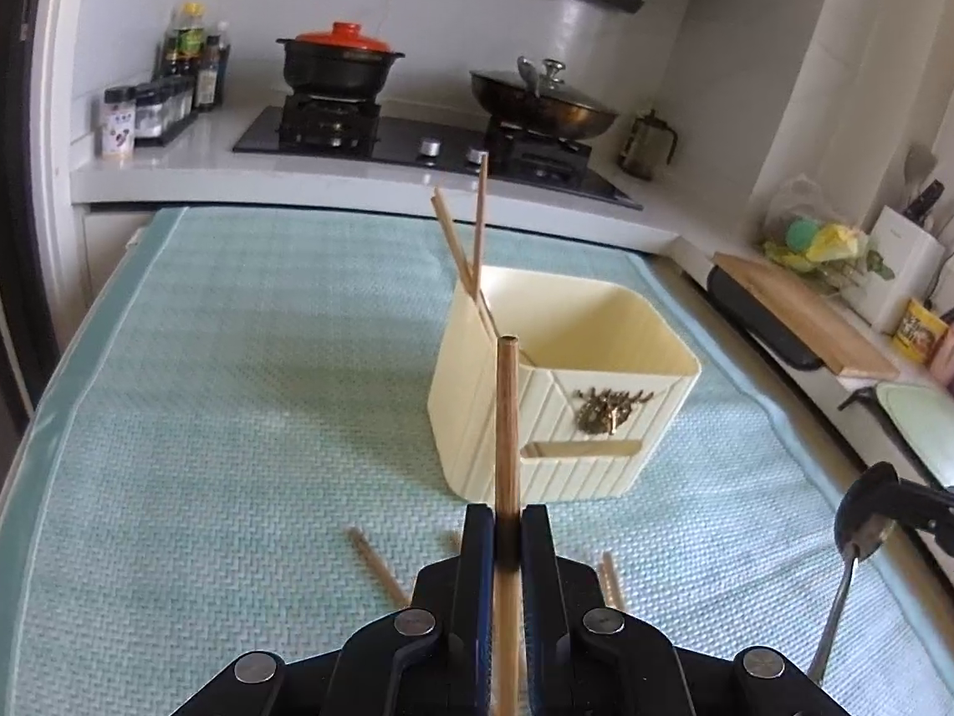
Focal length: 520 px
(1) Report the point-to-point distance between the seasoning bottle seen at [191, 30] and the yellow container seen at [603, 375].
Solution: 109.9 cm
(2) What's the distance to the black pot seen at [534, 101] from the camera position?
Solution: 84.4 cm
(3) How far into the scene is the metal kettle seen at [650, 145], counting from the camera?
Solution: 122.9 cm
